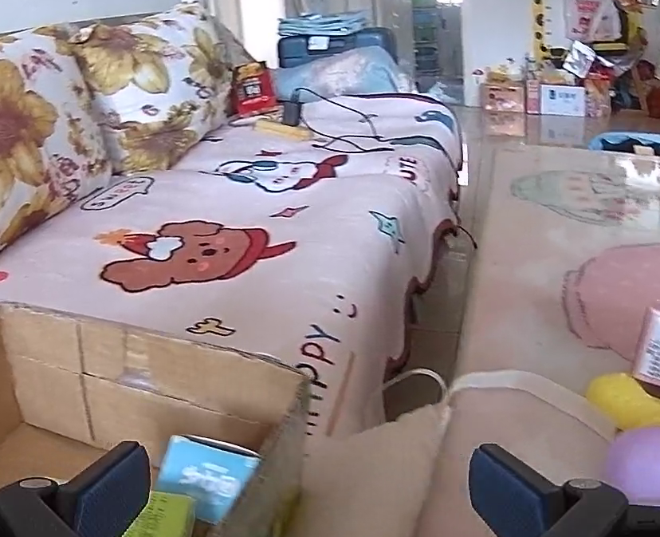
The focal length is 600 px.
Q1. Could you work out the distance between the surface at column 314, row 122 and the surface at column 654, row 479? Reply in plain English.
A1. 132.6 centimeters or so.

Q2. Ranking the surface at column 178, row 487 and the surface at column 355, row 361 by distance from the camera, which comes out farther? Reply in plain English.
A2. The surface at column 355, row 361 is further away.

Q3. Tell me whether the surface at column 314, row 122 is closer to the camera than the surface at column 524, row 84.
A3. yes

